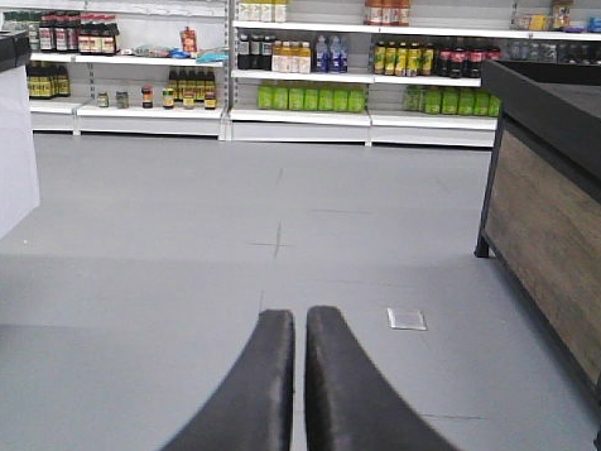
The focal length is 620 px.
[request] Quick one: depth of the dark wood-panelled display stand at (575, 244)?
[reply] 5.4 feet
[request] Could you check which is nearer to the camera, the surface at (380, 257) or the surface at (402, 198)?
[reply] the surface at (380, 257)
[request] Work out how far the surface at (339, 39) is from the camera's viewpoint.
[reply] 12.8 feet
[request] is the surface at (200, 137) nearer to camera compared to the surface at (303, 336)
[reply] no
[request] How far away from the viewer does the surface at (517, 182) sit?
[reply] 6.8 feet
[request] The surface at (277, 48) — depth?
[reply] 12.6 feet
